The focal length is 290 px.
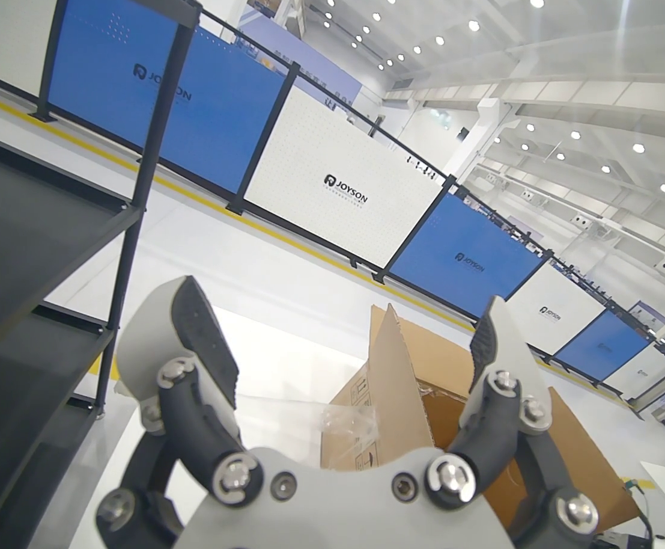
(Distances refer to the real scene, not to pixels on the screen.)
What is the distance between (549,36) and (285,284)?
5.676m

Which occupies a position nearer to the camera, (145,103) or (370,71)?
(145,103)

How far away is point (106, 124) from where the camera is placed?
6.954 feet

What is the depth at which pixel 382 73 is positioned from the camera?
20.181ft

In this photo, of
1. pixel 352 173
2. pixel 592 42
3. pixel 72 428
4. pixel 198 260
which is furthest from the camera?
pixel 592 42

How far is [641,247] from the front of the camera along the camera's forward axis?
16.098 feet

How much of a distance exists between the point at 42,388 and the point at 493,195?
761.0 cm

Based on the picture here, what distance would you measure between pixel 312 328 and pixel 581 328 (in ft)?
11.982

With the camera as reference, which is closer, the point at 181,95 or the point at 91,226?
the point at 91,226

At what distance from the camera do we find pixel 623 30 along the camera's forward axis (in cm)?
328.8

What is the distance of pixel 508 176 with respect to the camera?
6260 mm

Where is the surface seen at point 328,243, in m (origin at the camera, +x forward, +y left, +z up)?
(2.684, 0.033, 0.283)

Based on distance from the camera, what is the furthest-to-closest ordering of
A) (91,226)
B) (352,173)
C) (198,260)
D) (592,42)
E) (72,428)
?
1. (592,42)
2. (352,173)
3. (198,260)
4. (72,428)
5. (91,226)

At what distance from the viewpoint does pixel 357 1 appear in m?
5.116

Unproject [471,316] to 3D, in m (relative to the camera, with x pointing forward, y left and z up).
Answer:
(3.223, -1.604, -0.487)

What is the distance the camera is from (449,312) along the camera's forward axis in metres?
3.191

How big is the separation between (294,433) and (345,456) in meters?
0.113

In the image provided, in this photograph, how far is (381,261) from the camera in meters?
2.802

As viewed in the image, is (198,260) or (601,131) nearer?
(198,260)

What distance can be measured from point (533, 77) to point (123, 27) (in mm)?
6173

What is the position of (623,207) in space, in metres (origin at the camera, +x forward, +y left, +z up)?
(5.295, -5.915, 1.378)

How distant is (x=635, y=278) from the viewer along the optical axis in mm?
4831

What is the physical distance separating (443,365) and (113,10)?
9.126 ft
